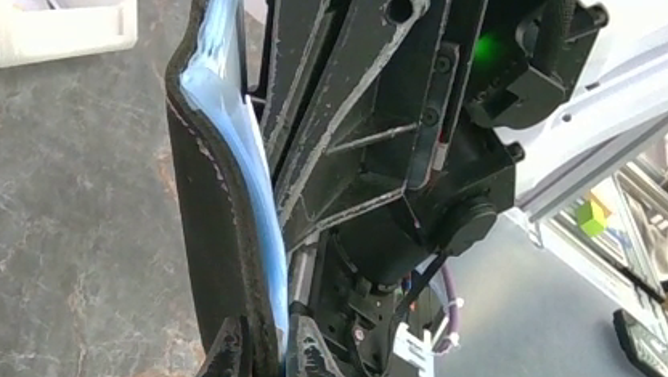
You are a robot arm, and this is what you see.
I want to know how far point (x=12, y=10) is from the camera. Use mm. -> 385 mm, roughly.
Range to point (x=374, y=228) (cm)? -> Around 49.5 cm.
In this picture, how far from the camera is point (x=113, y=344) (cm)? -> 34.8 cm, roughly.
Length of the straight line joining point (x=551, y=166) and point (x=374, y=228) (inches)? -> About 4.9 in.
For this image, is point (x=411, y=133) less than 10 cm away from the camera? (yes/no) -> no
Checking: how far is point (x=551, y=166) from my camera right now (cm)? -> About 45.9 cm from the camera.
